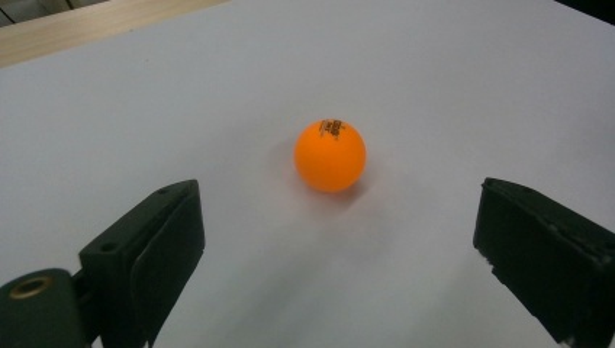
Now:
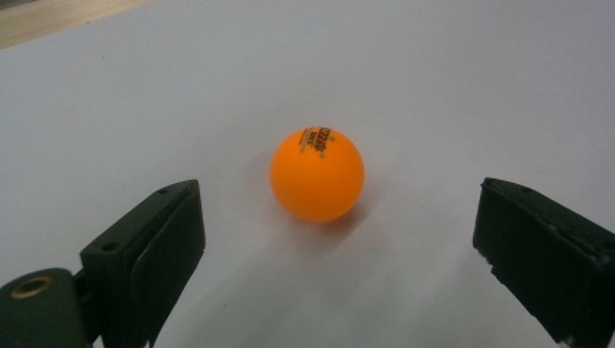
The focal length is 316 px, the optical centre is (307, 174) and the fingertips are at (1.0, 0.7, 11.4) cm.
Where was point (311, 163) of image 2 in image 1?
[328, 144]
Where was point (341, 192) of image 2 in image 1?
[349, 167]
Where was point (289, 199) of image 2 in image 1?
[310, 173]
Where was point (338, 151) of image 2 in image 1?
[348, 137]
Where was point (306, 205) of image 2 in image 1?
[323, 176]
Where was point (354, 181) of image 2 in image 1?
[359, 160]
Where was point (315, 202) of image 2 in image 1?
[330, 174]
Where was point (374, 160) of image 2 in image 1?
[375, 146]
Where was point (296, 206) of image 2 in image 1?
[315, 178]
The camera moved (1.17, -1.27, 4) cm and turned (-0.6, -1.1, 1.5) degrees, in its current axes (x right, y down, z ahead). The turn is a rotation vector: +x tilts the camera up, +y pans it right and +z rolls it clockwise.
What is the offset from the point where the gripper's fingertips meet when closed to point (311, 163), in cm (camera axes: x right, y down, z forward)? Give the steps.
Match in image 1: (328, 144)
Lens distortion: small
Without the rotation = (328, 144) rotated by (0.6, 1.1, -1.5) degrees = (333, 140)
Disparity in y = 140 − 163 = -23 px
Pixels from centre = 140 − 174 = -34 px
Depth = (focal length × move down − pixels from centre × move ahead) ÷ disparity = (316 × (-1.27) − (-34) × 4) ÷ (-23) = (-401.32 − (-136)) ÷ (-23) = -265.32 ÷ (-23) = 11.5 cm
Right of the camera = (x − centre x) × depth ÷ focal length = (311 − 307) × 11.5 ÷ 316 = 0.1 cm
Down from the camera = (y − centre y) × depth ÷ focal length = (163 − 174) × 11.5 ÷ 316 = -0.4 cm
From the fingertips = (right, down, depth) − fingertips = (0.1, -0.4, 11.5) − (1.0, 0.7, 11.4) = (-0.9, -1.1, 0.1) cm
Is that point where the fingertips would close? maybe
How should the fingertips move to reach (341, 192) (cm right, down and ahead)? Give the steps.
Match in image 1: (349, 167)
Lens distortion: small
Without the rotation = (349, 167) rotated by (0.6, 1.1, -1.5) degrees = (355, 162)
Disparity in y = 162 − 192 = -30 px
Pixels from centre = 162 − 174 = -12 px
Depth = (focal length × move down − pixels from centre × move ahead) ÷ disparity = (316 × (-1.27) − (-12) × 4) ÷ (-30) = (-401.32 − (-48)) ÷ (-30) = -353.32 ÷ (-30) = 11.8 cm
Right of the camera = (x − centre x) × depth ÷ focal length = (341 − 307) × 11.8 ÷ 316 = 1.3 cm
Down from the camera = (y − centre y) × depth ÷ focal length = (192 − 174) × 11.8 ÷ 316 = 0.7 cm
From the fingertips = (right, down, depth) − fingertips = (1.3, 0.7, 11.8) − (1.0, 0.7, 11.4) = (0.3, 0.0, 0.4) cm
Is that point where the fingertips would close? yes
